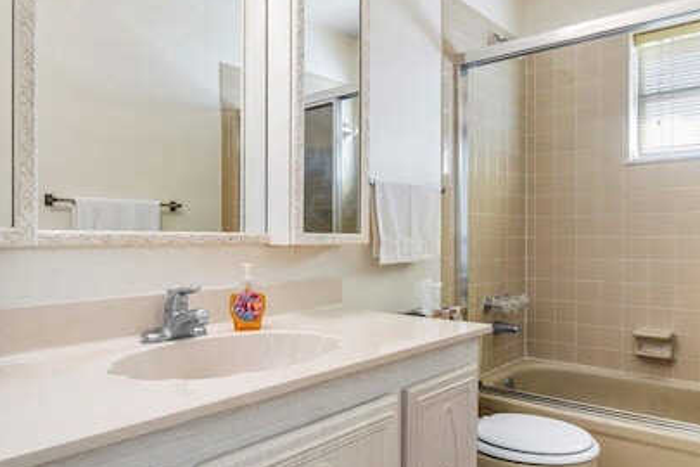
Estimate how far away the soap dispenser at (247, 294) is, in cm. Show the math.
Edges: (248, 263), (247, 331)
Physical size ≈ 17.9 cm
Size in the image = √((248 − 247)² + (331 − 263)²) = 68 px
Focal length ≈ 520 px
Depth = focal length × physical size ÷ size in the image = 520 × 17.9 ÷ 68 = 136.9 cm
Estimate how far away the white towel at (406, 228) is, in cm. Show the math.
Edges: (406, 182), (406, 263)
Physical size ≈ 30.1 cm
Size in the image = 263 − 182 = 81 px
Depth = focal length × physical size ÷ size in the image = 520 × 30.1 ÷ 81 = 193.2 cm
